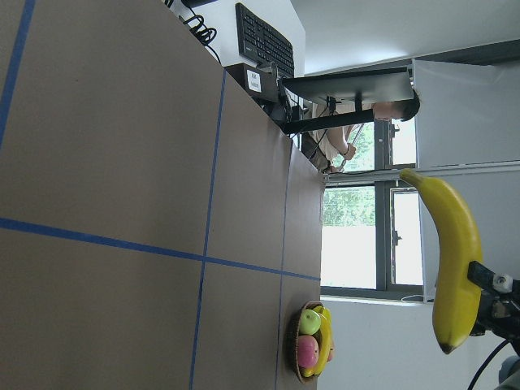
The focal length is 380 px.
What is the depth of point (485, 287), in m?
0.352
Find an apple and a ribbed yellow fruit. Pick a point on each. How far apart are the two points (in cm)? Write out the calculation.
Apple: pixel (309, 320), depth ≈ 108.5 cm
Ribbed yellow fruit: pixel (457, 296), depth ≈ 36.3 cm
Gap across the image ≈ 26.4 cm
Depth gap = 108.5 − 36.3 = 72.2 cm
Straight-line distance = √(gap across the image² + depth gap²) = √(26.4² + 72.2²) = 76.9 cm
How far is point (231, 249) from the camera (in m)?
0.793
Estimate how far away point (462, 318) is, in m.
0.359
